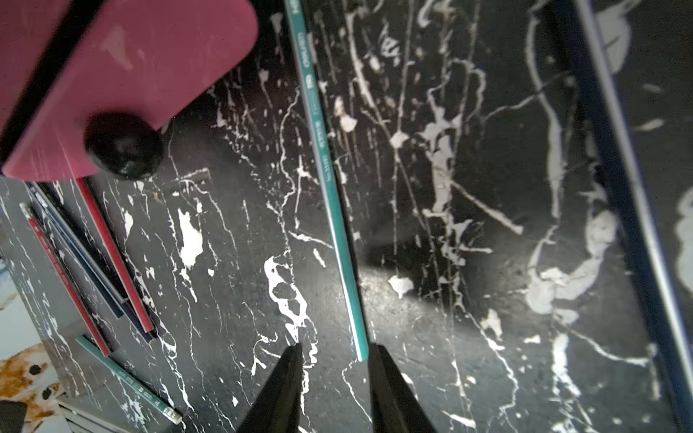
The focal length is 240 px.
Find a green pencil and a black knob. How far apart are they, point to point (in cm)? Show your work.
Green pencil: at (297, 20), depth ≈ 10.4 cm
Black knob: at (123, 145), depth ≈ 11.4 cm
Difference across the image ≈ 9.5 cm
Depth difference = 11.4 - 10.4 = 1.0 cm
Straight-line distance = sqrt(difference across the image^2 + depth difference^2) = sqrt(9.5^2 + 1.0^2) = 9.6 cm
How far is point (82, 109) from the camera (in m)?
0.102
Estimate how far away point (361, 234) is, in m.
0.118
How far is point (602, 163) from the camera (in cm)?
7.6
